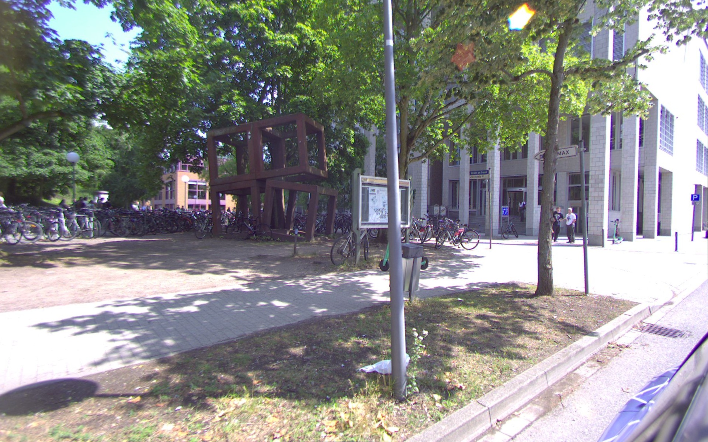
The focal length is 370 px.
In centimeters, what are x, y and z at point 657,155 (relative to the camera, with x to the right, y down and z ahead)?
(2033, -390, 2415)

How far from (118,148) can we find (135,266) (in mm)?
42674

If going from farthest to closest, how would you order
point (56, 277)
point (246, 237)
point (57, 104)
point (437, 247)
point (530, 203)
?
point (530, 203)
point (246, 237)
point (437, 247)
point (57, 104)
point (56, 277)

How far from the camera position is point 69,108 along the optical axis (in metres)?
8.30

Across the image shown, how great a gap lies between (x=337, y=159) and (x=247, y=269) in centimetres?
979

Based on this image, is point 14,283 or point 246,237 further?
point 246,237

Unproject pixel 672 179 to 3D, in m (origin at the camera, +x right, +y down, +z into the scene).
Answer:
(24.50, -2.72, 27.78)

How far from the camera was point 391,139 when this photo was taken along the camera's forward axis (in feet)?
9.22

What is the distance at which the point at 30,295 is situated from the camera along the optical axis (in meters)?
5.29

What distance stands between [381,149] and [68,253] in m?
26.9

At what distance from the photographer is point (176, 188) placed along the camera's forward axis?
73384mm

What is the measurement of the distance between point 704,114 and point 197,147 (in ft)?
157

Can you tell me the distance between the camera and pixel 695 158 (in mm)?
32873

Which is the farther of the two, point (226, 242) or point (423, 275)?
point (226, 242)

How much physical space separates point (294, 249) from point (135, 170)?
12.2 meters

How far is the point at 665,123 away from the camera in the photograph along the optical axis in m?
24.5

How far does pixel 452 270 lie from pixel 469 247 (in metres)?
5.11

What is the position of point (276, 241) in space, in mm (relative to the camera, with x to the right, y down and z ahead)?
(-2741, 898, 13718)

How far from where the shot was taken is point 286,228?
52.5 feet

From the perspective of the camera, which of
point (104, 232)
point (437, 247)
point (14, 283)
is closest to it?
point (14, 283)

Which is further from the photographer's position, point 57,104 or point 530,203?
point 530,203

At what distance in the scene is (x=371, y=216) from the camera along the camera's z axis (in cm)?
909

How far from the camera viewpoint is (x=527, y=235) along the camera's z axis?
21514mm
